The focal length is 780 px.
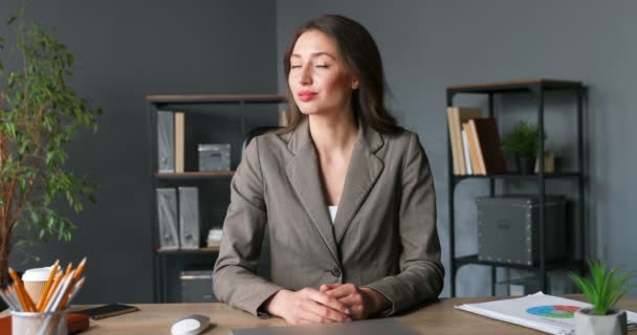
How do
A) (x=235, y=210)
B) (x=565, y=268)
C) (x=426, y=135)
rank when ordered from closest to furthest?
1. (x=235, y=210)
2. (x=565, y=268)
3. (x=426, y=135)

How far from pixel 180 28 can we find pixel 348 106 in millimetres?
2945

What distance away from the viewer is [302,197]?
1932mm

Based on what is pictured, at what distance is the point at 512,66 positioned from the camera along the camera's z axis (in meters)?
3.86

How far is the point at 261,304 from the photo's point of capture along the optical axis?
5.42 ft

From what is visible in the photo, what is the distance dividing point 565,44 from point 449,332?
2487 mm

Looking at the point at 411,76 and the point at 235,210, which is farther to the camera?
the point at 411,76

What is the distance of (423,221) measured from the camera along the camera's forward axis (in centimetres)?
193

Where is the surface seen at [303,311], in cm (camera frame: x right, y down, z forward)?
(-3, 29, 156)

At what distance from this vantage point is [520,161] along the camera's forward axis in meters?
3.62

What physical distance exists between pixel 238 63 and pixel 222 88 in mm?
197

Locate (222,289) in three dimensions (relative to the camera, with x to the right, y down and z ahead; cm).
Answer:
(-22, 28, 180)

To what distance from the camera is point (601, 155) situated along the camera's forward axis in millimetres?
3492

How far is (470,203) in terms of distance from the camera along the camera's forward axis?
13.4 feet

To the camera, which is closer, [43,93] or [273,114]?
[43,93]

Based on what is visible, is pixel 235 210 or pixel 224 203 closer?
pixel 235 210

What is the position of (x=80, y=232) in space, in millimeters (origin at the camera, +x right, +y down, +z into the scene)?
(-1331, 366, 4375)

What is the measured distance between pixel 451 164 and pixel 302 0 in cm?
169

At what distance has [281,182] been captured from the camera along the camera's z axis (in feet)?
6.41

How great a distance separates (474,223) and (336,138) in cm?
225

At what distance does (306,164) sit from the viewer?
1.96 meters

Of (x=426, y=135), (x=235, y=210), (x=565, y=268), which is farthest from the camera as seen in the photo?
(x=426, y=135)

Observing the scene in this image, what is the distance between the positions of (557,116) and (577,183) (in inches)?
12.8
